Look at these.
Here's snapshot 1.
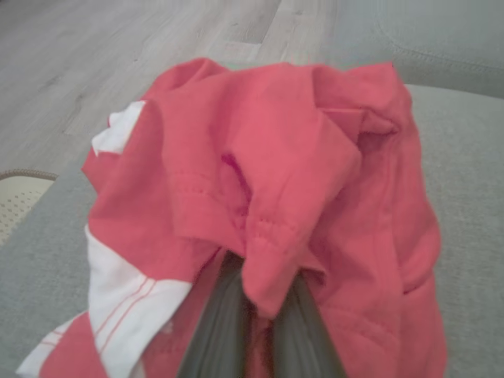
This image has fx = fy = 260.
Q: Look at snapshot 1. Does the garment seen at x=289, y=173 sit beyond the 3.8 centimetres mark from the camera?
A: Yes
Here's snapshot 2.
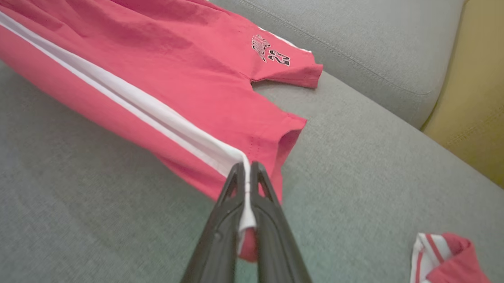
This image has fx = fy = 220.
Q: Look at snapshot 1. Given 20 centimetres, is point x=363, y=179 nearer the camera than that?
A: Yes
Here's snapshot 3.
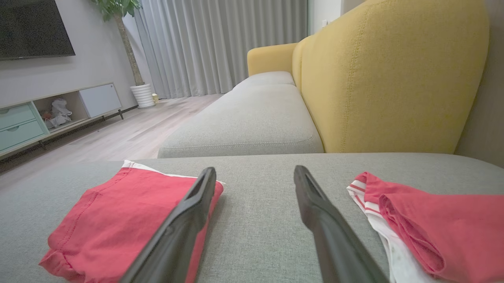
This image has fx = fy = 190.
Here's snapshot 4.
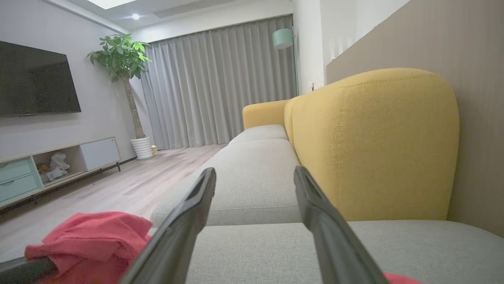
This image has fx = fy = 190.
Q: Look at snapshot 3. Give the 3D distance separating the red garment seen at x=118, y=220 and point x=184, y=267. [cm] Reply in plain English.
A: My estimate is 18.8 centimetres.
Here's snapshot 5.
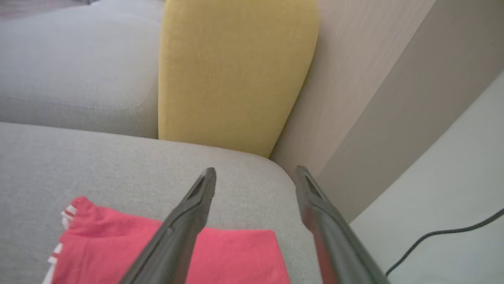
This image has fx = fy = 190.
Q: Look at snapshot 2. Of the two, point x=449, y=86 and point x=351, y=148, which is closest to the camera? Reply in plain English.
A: Point x=351, y=148.
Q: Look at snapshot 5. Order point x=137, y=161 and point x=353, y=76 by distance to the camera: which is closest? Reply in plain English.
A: It's point x=137, y=161.
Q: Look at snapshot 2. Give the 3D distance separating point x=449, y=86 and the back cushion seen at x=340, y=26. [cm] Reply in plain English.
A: approx 26.1 centimetres
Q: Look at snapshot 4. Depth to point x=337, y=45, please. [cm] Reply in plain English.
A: Approximately 154.7 centimetres.
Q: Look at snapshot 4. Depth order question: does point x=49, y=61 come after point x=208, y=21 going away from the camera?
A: No
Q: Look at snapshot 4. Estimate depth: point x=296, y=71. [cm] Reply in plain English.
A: The depth is 337.8 centimetres.
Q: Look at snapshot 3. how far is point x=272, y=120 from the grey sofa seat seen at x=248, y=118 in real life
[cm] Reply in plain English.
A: That's roughly 9.1 centimetres.
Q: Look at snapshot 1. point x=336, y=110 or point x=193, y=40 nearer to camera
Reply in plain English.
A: Point x=336, y=110, by the look of it.
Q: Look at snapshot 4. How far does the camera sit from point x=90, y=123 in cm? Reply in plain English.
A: Its depth is about 264.6 centimetres.
